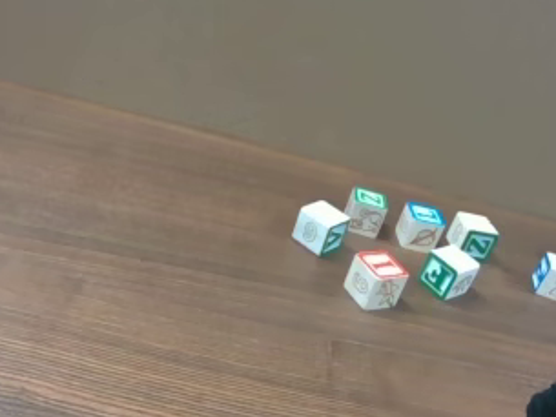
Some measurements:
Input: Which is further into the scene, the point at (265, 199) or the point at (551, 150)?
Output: the point at (551, 150)
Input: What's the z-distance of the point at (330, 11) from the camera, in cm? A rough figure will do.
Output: approx. 56 centimetres
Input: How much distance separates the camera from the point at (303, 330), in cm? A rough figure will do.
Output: approx. 39 centimetres
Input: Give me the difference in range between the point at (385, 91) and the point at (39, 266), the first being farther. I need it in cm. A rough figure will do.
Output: approx. 23 centimetres
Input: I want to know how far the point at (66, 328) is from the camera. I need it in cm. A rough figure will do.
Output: approx. 33 centimetres
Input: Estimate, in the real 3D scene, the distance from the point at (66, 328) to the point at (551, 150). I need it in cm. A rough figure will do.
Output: approx. 52 centimetres
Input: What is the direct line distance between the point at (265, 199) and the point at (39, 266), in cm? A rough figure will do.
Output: approx. 22 centimetres
